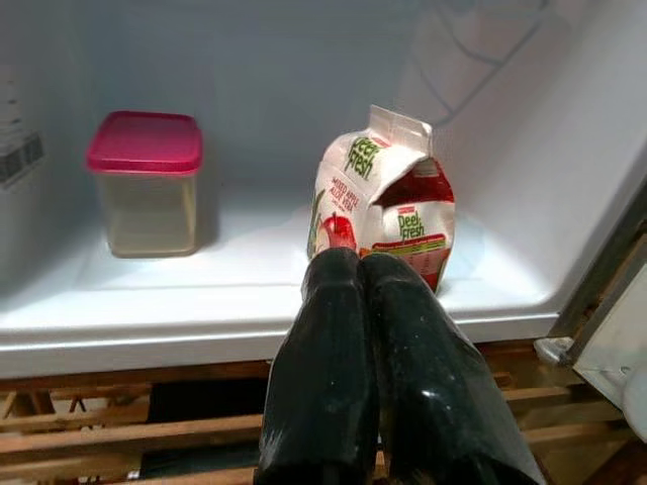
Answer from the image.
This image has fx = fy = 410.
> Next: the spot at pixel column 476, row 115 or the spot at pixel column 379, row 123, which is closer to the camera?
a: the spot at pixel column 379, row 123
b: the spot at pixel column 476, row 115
a: the spot at pixel column 379, row 123
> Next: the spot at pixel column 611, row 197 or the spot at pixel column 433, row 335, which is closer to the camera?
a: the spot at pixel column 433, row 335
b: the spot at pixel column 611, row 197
a: the spot at pixel column 433, row 335
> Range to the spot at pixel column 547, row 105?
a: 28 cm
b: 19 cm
a: 28 cm
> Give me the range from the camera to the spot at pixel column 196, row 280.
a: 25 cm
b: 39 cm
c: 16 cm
a: 25 cm
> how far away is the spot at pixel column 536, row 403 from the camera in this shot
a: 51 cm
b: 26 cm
b: 26 cm
